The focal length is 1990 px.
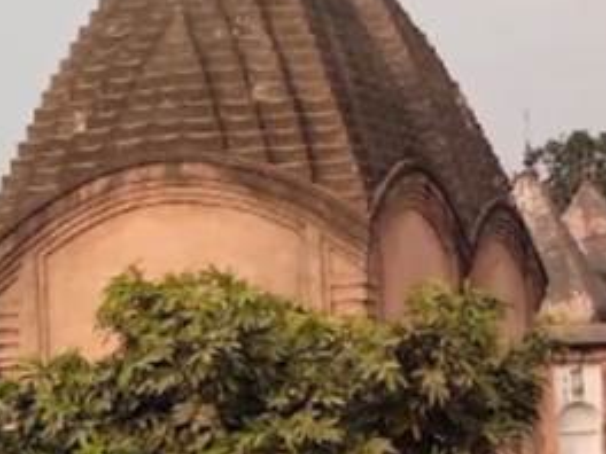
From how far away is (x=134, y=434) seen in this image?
35.1ft

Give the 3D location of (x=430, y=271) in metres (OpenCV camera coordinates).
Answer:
(0.95, 0.34, 14.92)

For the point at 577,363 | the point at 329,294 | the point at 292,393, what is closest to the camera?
the point at 292,393

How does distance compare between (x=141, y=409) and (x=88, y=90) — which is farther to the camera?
(x=88, y=90)

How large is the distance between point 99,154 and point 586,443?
16243 millimetres

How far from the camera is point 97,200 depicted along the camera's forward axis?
13963 mm

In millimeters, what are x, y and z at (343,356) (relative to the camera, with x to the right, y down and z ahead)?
(216, 697, 10721)

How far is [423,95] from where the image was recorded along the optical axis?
18.3m

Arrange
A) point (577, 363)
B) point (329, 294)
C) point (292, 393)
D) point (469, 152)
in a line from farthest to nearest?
point (577, 363), point (469, 152), point (329, 294), point (292, 393)

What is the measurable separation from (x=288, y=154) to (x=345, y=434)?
3628 mm

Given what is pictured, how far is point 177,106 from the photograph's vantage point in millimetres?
14098

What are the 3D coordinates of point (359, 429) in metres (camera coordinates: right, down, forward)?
(0.30, 1.09, 10.70)

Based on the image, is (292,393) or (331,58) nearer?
(292,393)

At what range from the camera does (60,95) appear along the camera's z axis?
1480cm

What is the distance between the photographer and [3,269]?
1419 centimetres

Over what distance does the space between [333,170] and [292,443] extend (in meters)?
3.71

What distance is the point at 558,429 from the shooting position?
1142 inches

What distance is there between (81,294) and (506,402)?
4006 mm

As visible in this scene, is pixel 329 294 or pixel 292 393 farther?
pixel 329 294

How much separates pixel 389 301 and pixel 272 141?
1388 millimetres

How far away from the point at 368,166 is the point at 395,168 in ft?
1.05

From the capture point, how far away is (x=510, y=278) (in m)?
17.7

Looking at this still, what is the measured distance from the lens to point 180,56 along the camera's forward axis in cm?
1437
